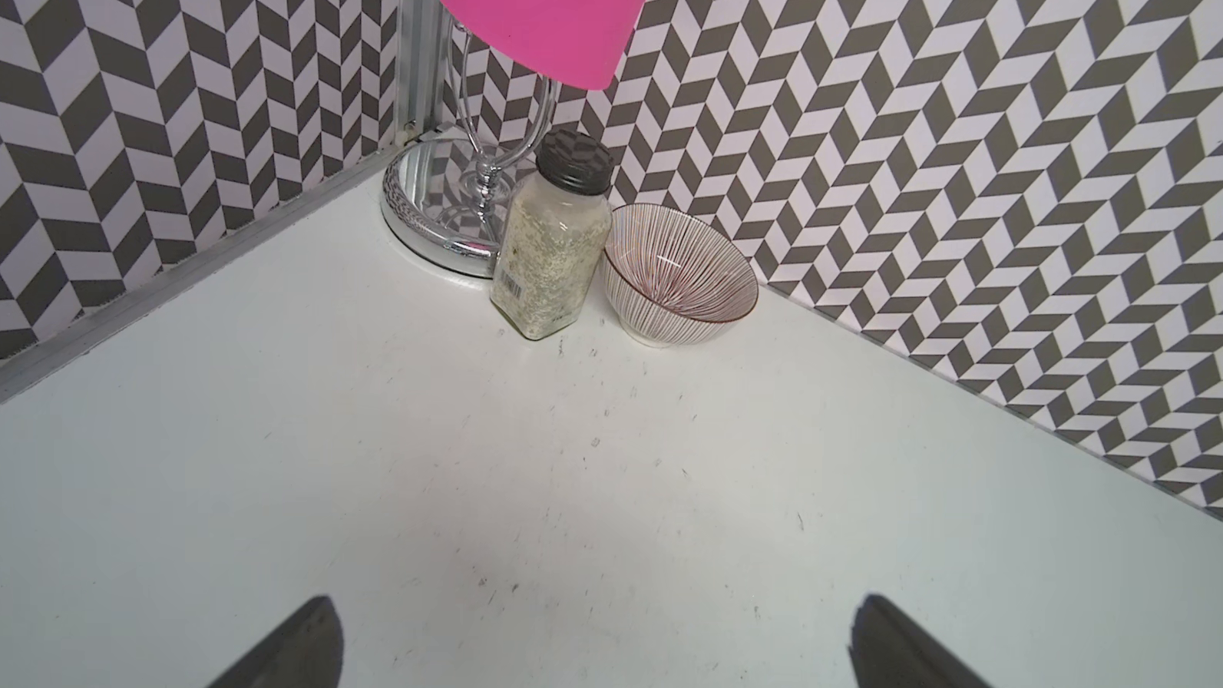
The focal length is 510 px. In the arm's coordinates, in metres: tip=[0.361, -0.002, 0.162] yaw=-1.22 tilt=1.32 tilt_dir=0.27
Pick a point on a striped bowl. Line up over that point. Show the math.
Striped bowl: pixel (679, 280)
Spot straight below the gripper: below the picture
Offset right in the picture ≈ 0.117 m
Offset up in the picture ≈ 0.282 m
Picture right, in the arm's axes = (cos(yaw), sin(yaw)) = (cos(-1.22), sin(-1.22)) = (0.344, -0.939)
Picture up, in the arm's axes = (-sin(yaw), cos(yaw)) = (0.939, 0.344)
Move = offset right · picture right + offset up · picture up = 0.117 · (0.344, -0.939) + 0.282 · (0.939, 0.344) = (0.305, -0.013) m
New position = tip + move = (0.361, -0.002) + (0.305, -0.013) = (0.666, -0.015) m
Length of the move = √(0.305² + (-0.013)²) = 0.305 m
Lined up already (within 0.02 m)? 0.305 ≥ 0.02, so no
